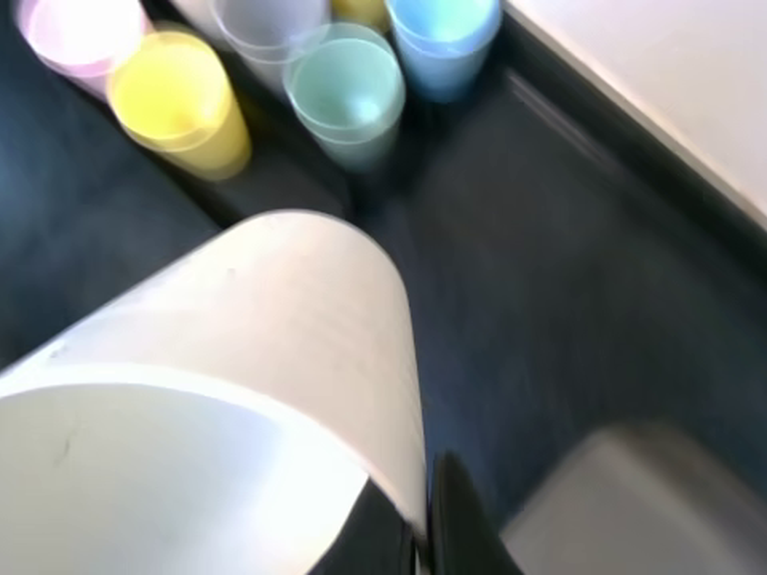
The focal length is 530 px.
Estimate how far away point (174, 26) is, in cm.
38.9
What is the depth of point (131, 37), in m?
0.347
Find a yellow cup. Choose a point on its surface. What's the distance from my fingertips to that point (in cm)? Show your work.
Where the fingertips would meet: pixel (422, 478), depth ≈ 9.7 cm
Yellow cup: pixel (174, 106), depth ≈ 35.6 cm
Ahead = object depth − fingertip depth = 35.6 − 9.7 = 25.9 cm
Right of the fingertips ≈ -16.8 cm
Down from the fingertips ≈ -16.2 cm
Distance = √(ahead² + right² + down²) = √(25.9² + (-16.8)² + (-16.2)²) = 34.9 cm
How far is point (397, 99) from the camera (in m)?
0.358
